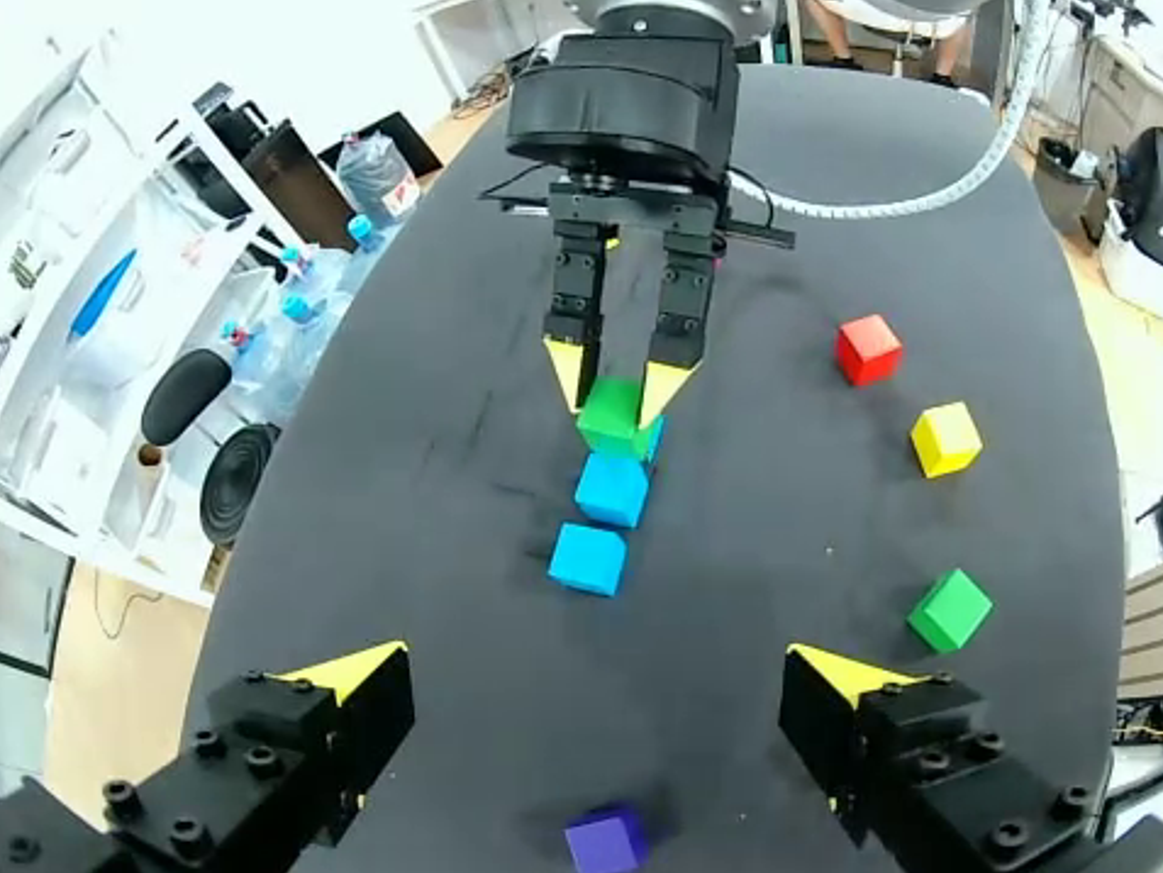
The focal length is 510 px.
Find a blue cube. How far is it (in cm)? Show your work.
Pixel: (588, 557)
Endpoints: (553, 550), (622, 567)
Size in the image = √((622 − 553)² + (567 − 550)²) = 71 px
True size ≈ 3.8 cm
Depth = focal length × true size / size in the image = 510 × 3.8 / 71 = 27.3 cm
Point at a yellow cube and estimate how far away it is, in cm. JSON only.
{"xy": [947, 440], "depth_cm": 23.5}
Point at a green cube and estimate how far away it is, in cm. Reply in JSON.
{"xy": [956, 605], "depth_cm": 20.1}
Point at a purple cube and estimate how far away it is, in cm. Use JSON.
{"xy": [605, 842], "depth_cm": 19.8}
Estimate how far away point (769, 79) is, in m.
0.49
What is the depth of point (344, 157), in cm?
159.8
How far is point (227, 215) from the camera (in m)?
1.27
